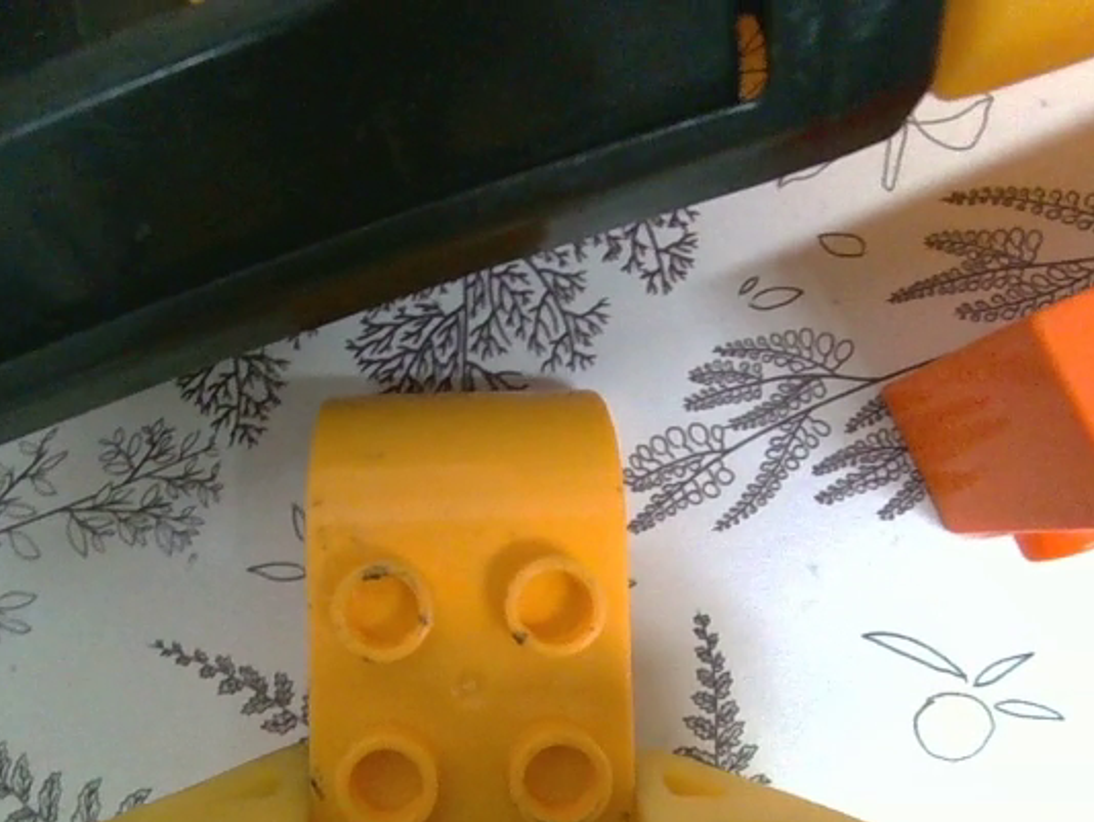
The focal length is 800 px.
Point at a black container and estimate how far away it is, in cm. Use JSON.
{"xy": [205, 185], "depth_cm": 6.6}
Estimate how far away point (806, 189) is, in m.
0.097
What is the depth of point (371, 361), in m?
0.103
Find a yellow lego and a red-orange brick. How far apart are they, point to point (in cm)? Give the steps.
Yellow lego: pixel (468, 615), depth ~ 7.7 cm
Red-orange brick: pixel (1004, 441), depth ~ 7.4 cm
Offset in the image plane ~ 5.3 cm
Depth offset = 7.7 - 7.4 = 0.3 cm
Distance = sqrt(offset in the image plane**2 + depth offset**2) = sqrt(5.3**2 + 0.3**2) = 5.3 cm
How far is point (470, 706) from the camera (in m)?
0.077
